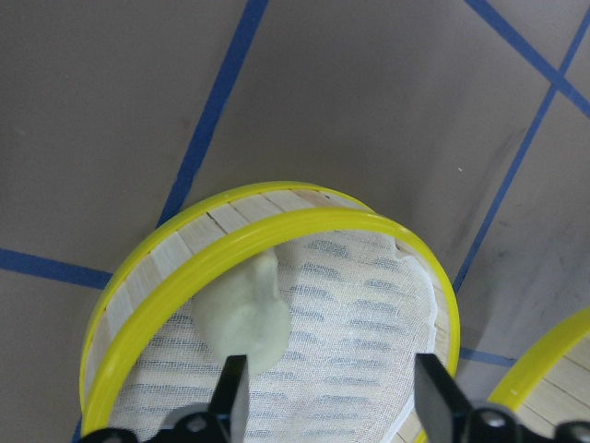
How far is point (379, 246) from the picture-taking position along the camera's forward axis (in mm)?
262

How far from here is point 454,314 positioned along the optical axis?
0.270 m

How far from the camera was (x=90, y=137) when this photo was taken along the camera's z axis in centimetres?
20.3

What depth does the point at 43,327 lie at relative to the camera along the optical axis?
226 mm

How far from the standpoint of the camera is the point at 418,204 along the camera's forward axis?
0.314 metres

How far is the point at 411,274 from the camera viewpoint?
0.281 metres

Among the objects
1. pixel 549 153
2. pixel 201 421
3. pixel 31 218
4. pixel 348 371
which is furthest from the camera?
pixel 549 153

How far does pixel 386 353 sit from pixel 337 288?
0.068 metres

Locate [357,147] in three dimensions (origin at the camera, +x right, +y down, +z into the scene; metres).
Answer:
(0.034, -0.047, 0.272)

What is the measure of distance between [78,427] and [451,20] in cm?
33.6

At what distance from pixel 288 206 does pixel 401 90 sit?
0.386 ft

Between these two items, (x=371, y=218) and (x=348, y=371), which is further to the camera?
(x=348, y=371)

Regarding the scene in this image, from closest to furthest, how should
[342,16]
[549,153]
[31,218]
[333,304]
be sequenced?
[31,218] < [342,16] < [333,304] < [549,153]

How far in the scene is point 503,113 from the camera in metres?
0.319

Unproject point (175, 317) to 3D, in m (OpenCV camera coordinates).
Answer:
(-0.065, 0.049, 0.220)

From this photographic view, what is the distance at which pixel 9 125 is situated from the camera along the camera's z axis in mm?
187

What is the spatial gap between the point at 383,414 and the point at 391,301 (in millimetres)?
86

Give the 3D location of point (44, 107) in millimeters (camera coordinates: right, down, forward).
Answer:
(-114, -51, 190)

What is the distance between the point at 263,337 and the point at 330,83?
5.71 inches

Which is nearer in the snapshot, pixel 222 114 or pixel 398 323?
pixel 222 114

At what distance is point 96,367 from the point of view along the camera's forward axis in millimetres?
179

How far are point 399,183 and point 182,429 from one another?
22.8 cm

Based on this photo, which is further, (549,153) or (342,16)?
(549,153)
